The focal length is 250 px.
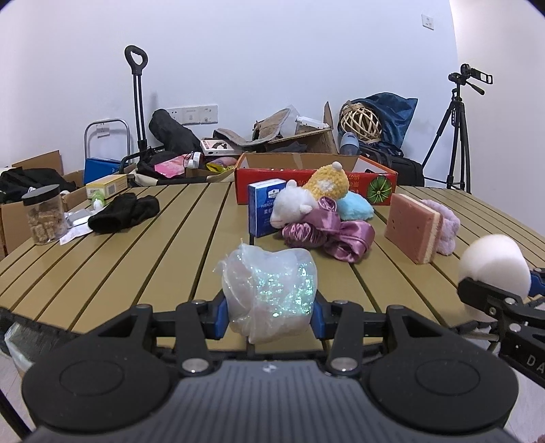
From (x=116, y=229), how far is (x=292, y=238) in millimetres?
290

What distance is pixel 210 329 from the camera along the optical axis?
0.314 ft

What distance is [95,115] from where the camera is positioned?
1.022 m

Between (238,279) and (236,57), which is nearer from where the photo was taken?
(238,279)

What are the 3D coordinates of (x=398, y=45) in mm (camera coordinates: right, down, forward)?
(687, -992, 984)

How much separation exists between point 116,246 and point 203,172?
1.481 ft

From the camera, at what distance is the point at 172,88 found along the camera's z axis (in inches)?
40.72

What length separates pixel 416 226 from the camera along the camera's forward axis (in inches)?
11.57

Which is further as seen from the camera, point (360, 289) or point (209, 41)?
point (209, 41)

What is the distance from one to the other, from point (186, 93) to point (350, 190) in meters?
0.987

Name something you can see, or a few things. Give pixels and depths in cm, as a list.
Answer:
- white wall (273,51): 100.0 cm
- slatted desk (143,259): 30.2 cm
- glittery bag (269,290): 12.2 cm

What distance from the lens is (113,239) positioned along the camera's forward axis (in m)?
0.352

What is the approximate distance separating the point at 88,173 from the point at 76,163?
237mm

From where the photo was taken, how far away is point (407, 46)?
0.982 metres

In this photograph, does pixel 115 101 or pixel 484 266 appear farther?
pixel 115 101

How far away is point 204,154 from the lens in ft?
2.652

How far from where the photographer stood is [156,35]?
901 millimetres

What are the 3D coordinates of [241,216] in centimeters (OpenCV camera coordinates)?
(-5.2, -2.1, 44.0)
